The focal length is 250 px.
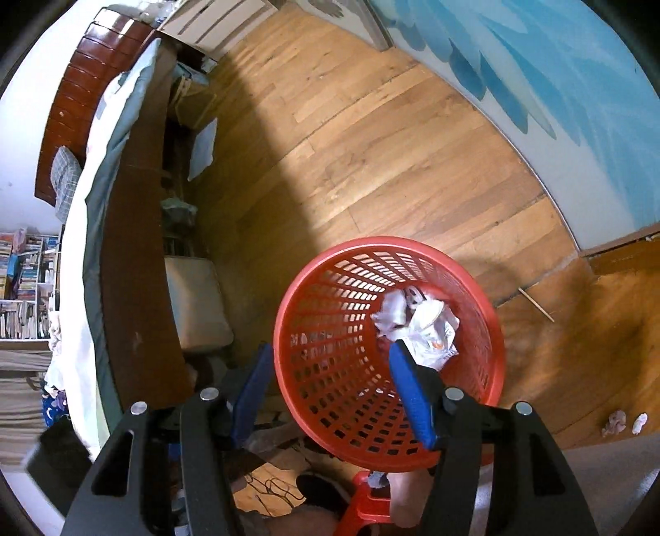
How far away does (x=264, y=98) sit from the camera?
0.714 m

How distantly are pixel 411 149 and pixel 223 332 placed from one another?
0.690 m

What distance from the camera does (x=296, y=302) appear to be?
1.024 feet

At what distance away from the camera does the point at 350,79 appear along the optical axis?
54.9 centimetres

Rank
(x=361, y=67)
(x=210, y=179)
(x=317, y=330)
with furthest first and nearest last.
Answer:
(x=210, y=179) → (x=361, y=67) → (x=317, y=330)

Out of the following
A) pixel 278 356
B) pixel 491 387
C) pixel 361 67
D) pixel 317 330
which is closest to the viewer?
pixel 491 387

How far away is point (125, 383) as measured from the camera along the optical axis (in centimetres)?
24.8

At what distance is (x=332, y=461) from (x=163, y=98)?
1216 mm

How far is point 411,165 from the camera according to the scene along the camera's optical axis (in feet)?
1.558

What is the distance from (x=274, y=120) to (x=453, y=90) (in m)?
0.546

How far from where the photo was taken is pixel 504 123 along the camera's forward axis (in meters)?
0.328

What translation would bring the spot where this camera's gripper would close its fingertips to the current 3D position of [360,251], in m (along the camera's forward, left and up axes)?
(0.138, -0.032, 0.069)

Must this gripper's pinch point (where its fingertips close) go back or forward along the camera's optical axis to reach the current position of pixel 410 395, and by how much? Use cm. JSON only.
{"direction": "back", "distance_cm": 4.5}

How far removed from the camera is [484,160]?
1.303 feet

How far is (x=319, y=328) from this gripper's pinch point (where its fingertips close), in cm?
24.4

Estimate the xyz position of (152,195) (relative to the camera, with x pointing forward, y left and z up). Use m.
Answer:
(0.424, 0.383, 0.188)

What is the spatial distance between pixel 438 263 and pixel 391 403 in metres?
0.272

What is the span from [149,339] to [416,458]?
407mm

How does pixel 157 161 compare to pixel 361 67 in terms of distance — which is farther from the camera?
pixel 361 67

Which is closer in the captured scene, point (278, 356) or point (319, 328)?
point (278, 356)

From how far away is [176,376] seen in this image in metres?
0.330

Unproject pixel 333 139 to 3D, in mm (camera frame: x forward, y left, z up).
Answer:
(568, -10, 363)

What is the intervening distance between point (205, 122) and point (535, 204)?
1277 millimetres

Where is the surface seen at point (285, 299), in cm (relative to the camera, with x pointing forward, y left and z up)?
(30.5, 5.4, -2.1)

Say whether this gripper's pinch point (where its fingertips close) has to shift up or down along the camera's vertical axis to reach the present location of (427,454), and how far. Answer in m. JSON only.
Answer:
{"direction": "down", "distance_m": 0.155}

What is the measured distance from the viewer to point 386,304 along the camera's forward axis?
470 mm
